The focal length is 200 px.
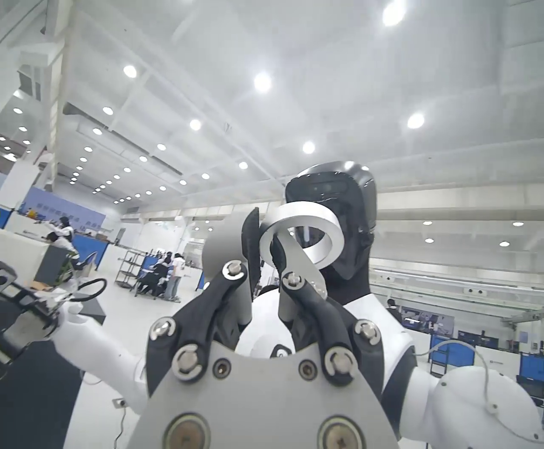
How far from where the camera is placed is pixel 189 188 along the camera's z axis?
7.52 meters

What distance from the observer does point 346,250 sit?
36.0 centimetres

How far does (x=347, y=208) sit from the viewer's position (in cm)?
33.8

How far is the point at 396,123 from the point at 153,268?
21.069ft

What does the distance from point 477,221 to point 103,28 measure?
8996 millimetres

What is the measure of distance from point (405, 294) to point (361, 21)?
7.03m

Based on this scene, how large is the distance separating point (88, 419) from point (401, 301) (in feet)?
25.30

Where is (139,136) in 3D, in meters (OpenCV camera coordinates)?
(-3.492, -2.533, 5.517)

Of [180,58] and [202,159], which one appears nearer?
[180,58]

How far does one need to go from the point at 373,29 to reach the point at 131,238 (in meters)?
7.90

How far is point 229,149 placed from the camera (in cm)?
527.3

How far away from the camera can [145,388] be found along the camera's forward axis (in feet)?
1.55

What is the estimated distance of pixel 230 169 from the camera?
6.06 m

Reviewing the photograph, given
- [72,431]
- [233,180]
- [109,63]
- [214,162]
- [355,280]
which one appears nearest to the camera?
[355,280]

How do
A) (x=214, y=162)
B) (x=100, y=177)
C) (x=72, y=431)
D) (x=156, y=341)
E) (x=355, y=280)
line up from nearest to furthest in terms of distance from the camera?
(x=156, y=341) → (x=355, y=280) → (x=72, y=431) → (x=214, y=162) → (x=100, y=177)

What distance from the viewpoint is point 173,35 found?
3.06 metres

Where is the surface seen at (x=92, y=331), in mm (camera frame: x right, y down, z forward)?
(-400, 242, 445)

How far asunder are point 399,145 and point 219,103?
3.67 metres

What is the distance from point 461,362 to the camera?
350.2cm

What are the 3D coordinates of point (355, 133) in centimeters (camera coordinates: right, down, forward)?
(177.3, -184.0, 392.3)

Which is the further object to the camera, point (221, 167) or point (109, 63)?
point (221, 167)

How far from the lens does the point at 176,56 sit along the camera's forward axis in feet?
11.00

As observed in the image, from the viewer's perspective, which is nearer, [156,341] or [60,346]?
[156,341]
